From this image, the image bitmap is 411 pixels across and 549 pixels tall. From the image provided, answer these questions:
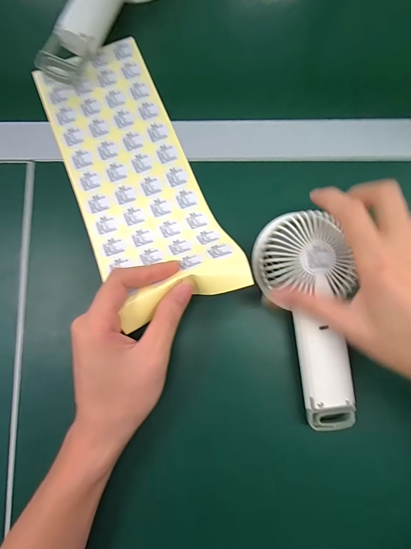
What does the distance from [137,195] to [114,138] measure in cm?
6.4

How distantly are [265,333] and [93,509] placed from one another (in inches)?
8.25

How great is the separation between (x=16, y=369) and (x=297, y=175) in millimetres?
457

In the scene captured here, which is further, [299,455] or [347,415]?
[299,455]

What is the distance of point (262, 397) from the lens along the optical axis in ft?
1.072

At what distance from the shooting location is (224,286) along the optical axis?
0.251 m

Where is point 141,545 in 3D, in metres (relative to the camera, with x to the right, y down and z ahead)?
(-0.053, 0.225, 0.262)

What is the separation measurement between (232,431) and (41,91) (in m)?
0.393

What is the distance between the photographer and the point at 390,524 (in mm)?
274

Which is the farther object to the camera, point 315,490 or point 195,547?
point 315,490

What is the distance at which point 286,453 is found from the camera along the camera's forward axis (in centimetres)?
31.2

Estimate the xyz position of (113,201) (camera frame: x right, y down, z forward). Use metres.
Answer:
(-0.087, -0.068, 0.298)

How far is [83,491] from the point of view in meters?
0.221

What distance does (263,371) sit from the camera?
1.085 ft

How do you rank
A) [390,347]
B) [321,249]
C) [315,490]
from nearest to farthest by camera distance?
[390,347], [321,249], [315,490]

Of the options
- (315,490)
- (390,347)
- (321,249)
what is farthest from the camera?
(315,490)

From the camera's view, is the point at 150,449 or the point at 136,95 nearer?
the point at 150,449

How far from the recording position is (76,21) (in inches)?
11.81

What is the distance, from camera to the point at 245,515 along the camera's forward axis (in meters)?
0.285

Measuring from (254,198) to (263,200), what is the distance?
0.015 metres

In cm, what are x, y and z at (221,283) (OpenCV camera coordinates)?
(1.2, 0.7, 25.0)

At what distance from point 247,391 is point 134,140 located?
0.910ft

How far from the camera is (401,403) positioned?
297 mm
